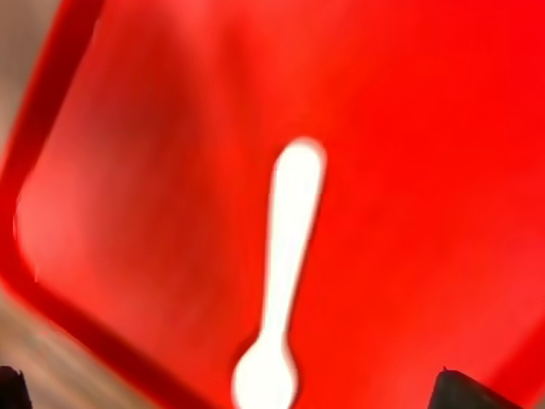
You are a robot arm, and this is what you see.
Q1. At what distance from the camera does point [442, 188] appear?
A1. 0.229 m

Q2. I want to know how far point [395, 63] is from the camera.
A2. 0.225 m

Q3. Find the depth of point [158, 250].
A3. 0.262 m

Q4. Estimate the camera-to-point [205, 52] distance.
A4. 0.241 m

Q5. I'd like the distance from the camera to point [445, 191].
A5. 0.229 m

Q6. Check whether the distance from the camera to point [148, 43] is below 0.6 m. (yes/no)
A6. yes

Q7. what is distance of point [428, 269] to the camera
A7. 0.236 m

